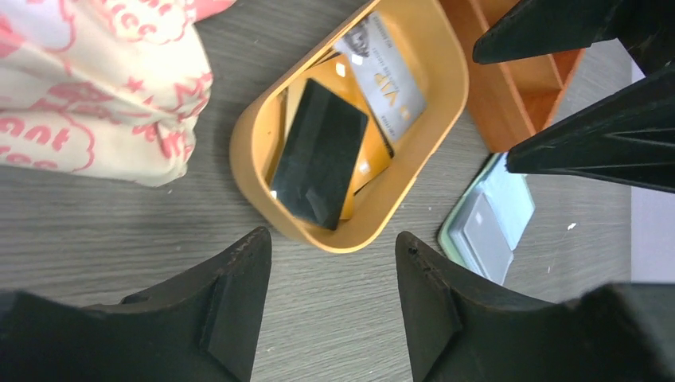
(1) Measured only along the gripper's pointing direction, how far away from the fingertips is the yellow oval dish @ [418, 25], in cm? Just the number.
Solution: 18.8
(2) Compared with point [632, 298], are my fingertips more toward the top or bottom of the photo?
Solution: top
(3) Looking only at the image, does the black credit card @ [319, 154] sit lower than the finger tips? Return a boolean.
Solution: false
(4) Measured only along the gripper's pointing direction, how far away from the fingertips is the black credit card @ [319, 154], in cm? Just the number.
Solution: 7.6
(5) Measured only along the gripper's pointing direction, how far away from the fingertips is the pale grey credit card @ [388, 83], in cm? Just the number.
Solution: 14.8
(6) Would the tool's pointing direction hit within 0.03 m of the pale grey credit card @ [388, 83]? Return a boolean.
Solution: false
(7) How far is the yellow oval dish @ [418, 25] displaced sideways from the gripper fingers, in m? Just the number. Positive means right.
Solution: 0.065
